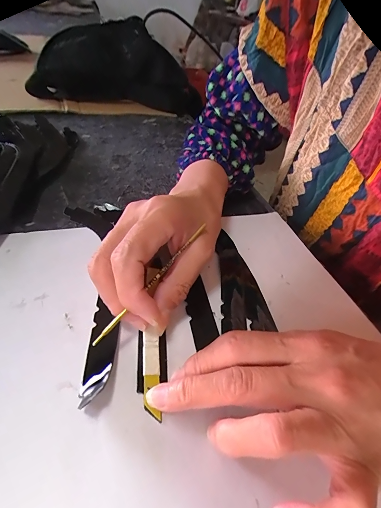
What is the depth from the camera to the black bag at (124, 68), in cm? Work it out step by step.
Edge pixels: (25, 83), (203, 106)
Physical span parallel to the image plane ≈ 31.5 cm
Apparent span = √((203 − 25)² + (106 − 83)²) = 179 px
Focal length ≈ 300 px
Depth = focal length × physical span ÷ apparent span = 300 × 31.5 ÷ 179 = 52.8 cm
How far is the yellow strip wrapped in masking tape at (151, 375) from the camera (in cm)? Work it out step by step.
Edge pixels: (149, 328), (152, 417)
Physical span parallel to the image plane ≈ 5.3 cm
Apparent span = √((152 − 149)² + (417 − 328)²) = 89 px
Depth = focal length × physical span ÷ apparent span = 300 × 5.3 ÷ 89 = 17.9 cm
